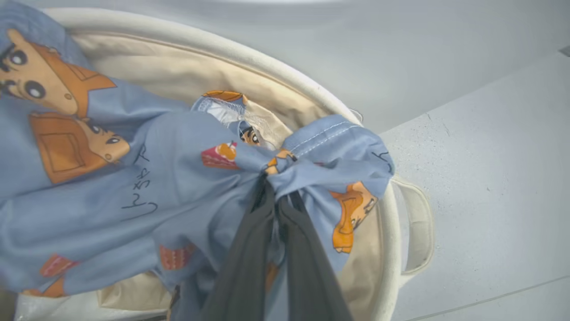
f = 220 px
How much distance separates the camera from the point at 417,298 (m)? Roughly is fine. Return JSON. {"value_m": 0.43}
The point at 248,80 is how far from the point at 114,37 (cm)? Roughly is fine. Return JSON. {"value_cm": 9}
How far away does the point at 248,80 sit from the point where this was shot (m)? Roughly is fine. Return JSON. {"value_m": 0.15}
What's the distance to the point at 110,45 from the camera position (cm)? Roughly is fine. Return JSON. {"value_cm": 14}
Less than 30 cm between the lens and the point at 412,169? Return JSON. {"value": false}
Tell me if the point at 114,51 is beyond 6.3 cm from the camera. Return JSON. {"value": true}
